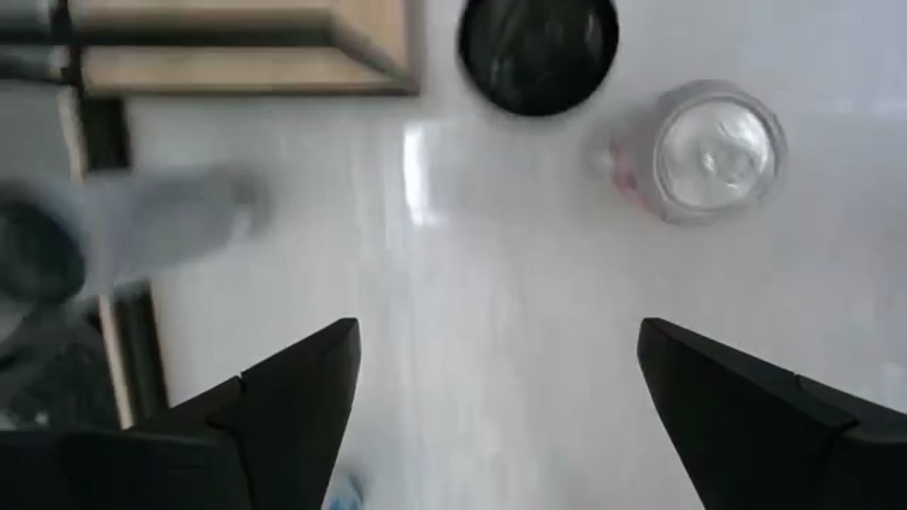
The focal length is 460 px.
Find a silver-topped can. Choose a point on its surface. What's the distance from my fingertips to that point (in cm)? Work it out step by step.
Where the fingertips would meet: at (500, 340), depth ≈ 11.0 cm
Silver-topped can: at (697, 143), depth ≈ 22.9 cm
Forward = object depth - fingertip depth = 22.9 - 11.0 = 11.9 cm
Right of the fingertips ≈ 11.0 cm
Down from the fingertips ≈ -7.8 cm
Distance = √(forward² + right² + down²) = √(11.9² + 11.0² + (-7.8)²) = 18.0 cm
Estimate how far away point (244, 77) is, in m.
0.315
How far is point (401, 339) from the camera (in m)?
0.394
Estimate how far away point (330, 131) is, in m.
0.368
